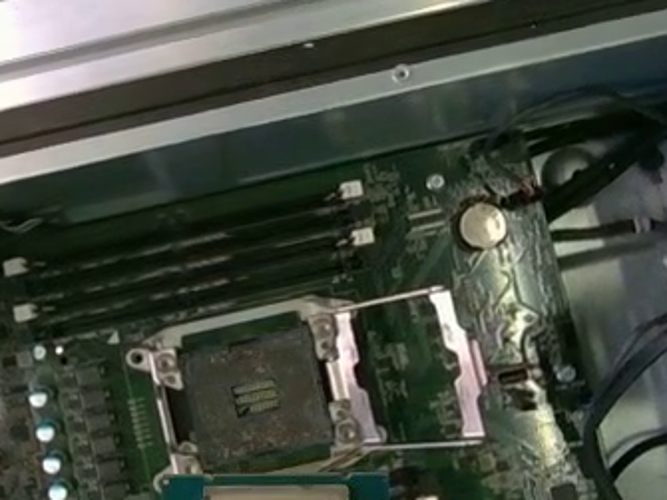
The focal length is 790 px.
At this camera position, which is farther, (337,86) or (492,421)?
(492,421)

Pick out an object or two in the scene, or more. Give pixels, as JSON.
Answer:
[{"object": "cpu cover", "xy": [458, 371]}]

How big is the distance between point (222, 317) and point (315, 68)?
164 millimetres

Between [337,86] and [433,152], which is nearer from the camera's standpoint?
[337,86]

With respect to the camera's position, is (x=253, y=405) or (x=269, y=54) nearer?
(x=269, y=54)

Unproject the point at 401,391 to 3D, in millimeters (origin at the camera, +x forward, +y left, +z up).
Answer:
(351, -29, -62)

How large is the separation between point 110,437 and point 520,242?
19.8cm

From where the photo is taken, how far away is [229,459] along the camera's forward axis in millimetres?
337

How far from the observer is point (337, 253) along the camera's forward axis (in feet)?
1.15

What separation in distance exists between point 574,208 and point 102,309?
219 mm

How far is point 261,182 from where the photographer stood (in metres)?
0.35

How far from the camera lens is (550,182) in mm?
383

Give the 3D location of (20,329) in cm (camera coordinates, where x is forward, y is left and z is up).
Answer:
(33.3, 13.7, -3.5)

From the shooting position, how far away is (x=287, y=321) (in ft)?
1.13

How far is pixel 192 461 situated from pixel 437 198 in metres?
0.16

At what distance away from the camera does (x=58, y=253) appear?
33.7 cm

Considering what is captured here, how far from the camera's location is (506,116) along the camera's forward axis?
1.114 feet

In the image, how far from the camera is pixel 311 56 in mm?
205
